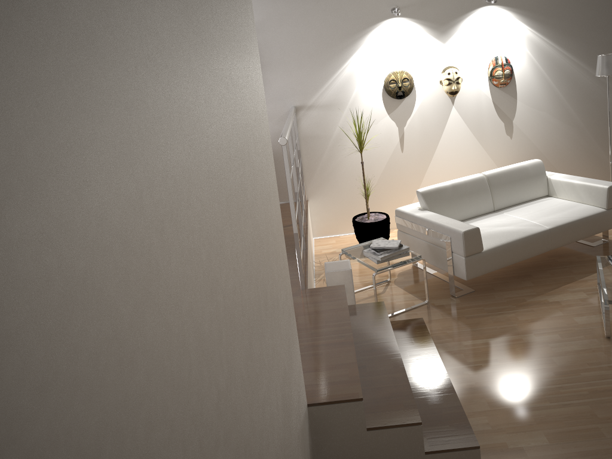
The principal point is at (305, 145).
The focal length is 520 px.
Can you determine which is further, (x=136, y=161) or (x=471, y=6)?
(x=471, y=6)

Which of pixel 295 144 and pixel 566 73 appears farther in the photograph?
pixel 566 73

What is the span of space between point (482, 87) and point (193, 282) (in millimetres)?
5342

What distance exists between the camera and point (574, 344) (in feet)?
10.8

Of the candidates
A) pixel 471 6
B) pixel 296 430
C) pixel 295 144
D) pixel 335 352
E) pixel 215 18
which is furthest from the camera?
pixel 471 6

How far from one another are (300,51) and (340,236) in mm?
2075

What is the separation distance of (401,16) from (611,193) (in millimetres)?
2596

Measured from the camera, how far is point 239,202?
46.7 inches

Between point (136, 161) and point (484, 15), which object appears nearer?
point (136, 161)

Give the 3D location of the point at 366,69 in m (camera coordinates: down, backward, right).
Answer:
(-0.81, -5.56, 0.64)

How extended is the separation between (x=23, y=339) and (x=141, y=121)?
303 millimetres

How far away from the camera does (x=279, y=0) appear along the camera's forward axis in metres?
5.46

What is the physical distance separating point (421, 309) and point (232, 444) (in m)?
3.38

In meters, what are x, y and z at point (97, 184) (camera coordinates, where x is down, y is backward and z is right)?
(0.03, -0.45, -0.18)

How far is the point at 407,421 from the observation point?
7.78ft

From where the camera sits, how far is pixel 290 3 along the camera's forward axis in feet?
17.9

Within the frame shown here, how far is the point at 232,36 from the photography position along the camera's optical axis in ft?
4.60

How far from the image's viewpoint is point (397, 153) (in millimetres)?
5706

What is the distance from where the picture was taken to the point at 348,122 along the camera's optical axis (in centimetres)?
566

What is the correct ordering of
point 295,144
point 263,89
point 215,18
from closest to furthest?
1. point 215,18
2. point 263,89
3. point 295,144

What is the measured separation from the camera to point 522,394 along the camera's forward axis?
290cm

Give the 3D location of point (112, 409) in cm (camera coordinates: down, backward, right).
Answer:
(22, -43, -16)

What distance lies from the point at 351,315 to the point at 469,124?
3.00 metres
